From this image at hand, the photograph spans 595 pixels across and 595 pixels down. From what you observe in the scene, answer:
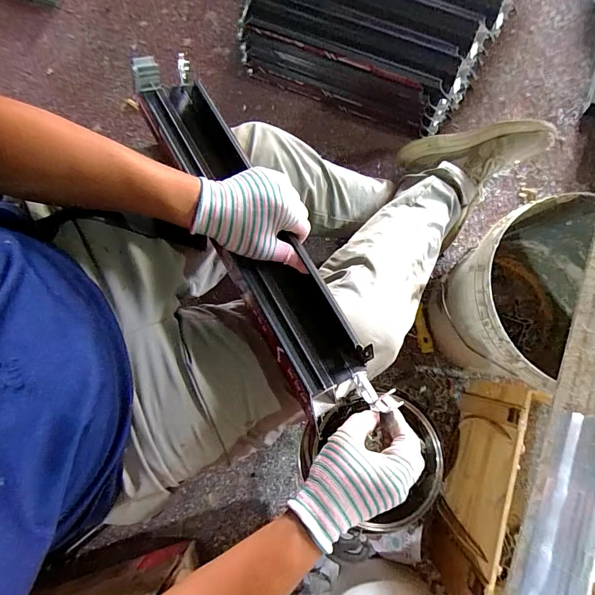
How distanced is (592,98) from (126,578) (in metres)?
1.519

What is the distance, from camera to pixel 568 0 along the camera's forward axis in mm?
1019

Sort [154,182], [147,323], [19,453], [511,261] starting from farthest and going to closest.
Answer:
[511,261] → [147,323] → [154,182] → [19,453]

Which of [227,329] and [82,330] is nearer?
[82,330]

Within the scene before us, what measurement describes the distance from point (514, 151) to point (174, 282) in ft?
2.168

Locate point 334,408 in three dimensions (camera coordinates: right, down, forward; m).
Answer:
(0.042, 0.127, 0.412)

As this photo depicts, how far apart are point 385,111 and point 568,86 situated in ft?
1.721

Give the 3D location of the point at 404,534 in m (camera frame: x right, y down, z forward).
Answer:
(0.201, 0.444, 0.676)

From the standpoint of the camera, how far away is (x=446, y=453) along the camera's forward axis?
75.5cm

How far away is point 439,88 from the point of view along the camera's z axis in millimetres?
751

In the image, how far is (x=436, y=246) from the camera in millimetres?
641

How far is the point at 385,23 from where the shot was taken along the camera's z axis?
2.572 feet

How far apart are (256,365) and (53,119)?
32.8 centimetres

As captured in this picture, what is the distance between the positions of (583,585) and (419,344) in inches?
17.61

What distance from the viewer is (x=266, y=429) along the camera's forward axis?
43.8 centimetres

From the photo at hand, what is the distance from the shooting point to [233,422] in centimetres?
41.8

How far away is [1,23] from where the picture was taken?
3.333 feet

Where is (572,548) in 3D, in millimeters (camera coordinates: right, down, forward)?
(300, 274, 394)

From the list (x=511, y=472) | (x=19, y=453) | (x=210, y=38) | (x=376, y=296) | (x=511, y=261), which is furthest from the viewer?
(x=210, y=38)

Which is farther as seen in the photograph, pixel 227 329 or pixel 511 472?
pixel 511 472

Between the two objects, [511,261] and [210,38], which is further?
[210,38]

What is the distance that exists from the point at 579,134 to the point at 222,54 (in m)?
0.947

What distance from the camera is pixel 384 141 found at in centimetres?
90.1
